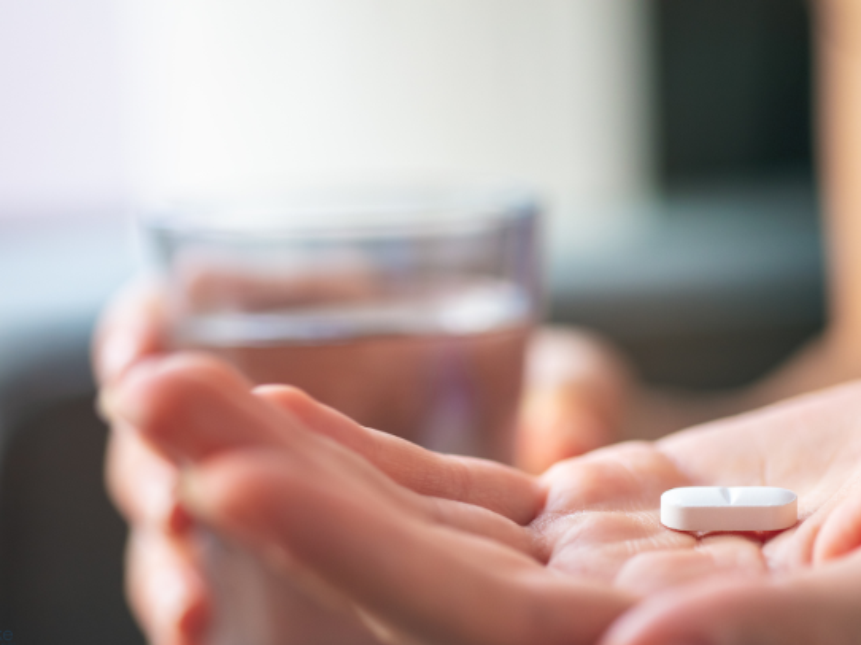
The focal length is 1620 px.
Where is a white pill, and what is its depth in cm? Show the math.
Location: (729, 509)
Endpoints: (661, 509), (798, 509)
Size in pixels = 798 - 661 = 137 px
Real size ≈ 1.9 cm
Depth = focal length * real size / size in pixels = 1620 * 1.9 / 137 = 22.5 cm
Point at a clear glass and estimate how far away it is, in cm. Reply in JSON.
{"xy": [394, 370], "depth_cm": 28.8}
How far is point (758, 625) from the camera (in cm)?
18.8
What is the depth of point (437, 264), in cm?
30.4
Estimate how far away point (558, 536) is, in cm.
21.6
